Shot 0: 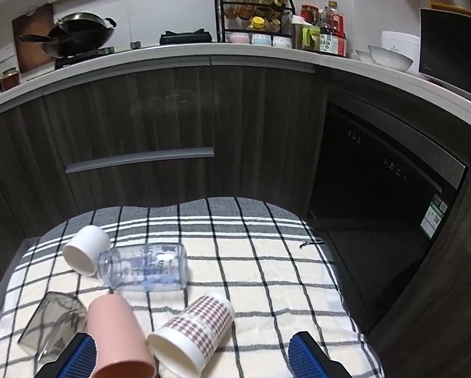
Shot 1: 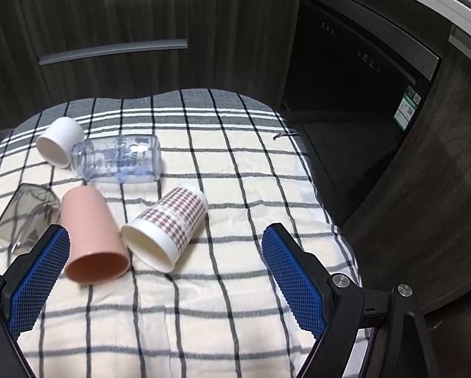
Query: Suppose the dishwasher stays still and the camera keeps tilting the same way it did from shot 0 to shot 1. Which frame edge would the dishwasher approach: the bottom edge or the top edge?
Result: The top edge
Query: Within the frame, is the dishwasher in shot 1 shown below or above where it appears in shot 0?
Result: Above
